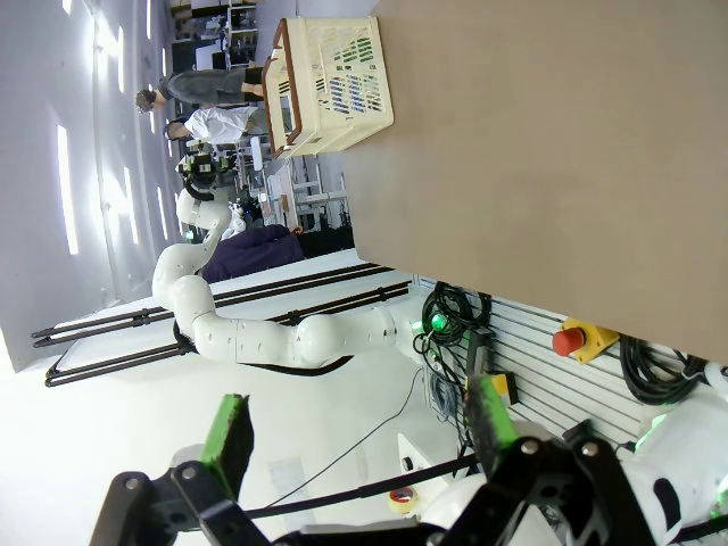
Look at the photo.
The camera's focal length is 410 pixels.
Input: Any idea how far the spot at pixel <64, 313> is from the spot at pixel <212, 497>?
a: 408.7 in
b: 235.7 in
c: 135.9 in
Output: c: 135.9 in
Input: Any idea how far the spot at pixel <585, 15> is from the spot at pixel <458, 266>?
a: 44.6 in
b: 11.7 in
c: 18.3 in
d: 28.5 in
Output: c: 18.3 in
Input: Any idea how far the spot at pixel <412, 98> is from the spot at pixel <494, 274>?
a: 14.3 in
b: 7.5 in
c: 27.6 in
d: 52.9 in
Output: a: 14.3 in
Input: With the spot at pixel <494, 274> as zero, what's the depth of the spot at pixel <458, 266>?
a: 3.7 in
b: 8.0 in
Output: a: 3.7 in
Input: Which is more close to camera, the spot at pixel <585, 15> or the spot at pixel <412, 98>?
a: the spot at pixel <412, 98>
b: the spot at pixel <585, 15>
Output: b: the spot at pixel <585, 15>
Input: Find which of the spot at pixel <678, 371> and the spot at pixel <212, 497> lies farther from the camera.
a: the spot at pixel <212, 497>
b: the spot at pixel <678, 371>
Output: b: the spot at pixel <678, 371>
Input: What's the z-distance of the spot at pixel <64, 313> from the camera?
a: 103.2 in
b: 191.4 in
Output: a: 103.2 in
